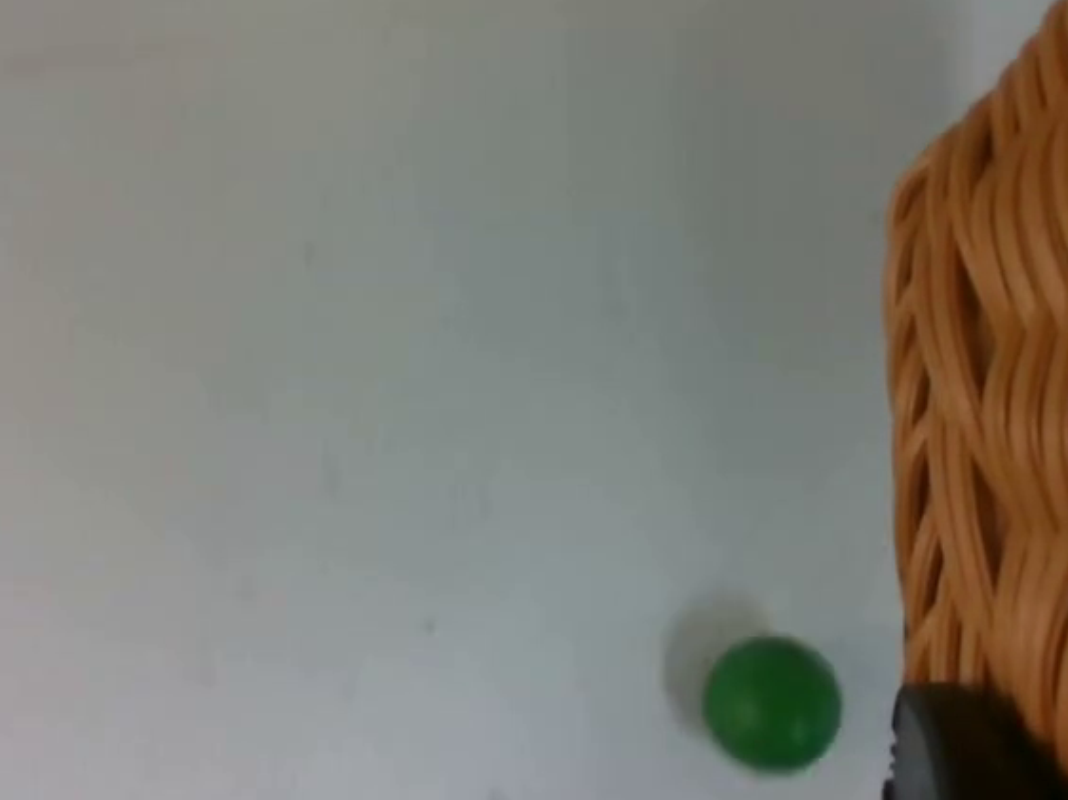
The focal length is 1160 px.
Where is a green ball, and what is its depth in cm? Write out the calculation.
Pixel: (774, 707)
Opposite edges: (704, 704), (840, 704)
Span in pixels = 840 − 704 = 136 px
True span ≈ 4.4 cm
Distance from the camera = focal length × true span ÷ span in pixels = 1160 × 4.4 ÷ 136 = 37.5 cm
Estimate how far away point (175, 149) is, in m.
0.33
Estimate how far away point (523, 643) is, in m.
0.37
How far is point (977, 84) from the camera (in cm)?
47.2
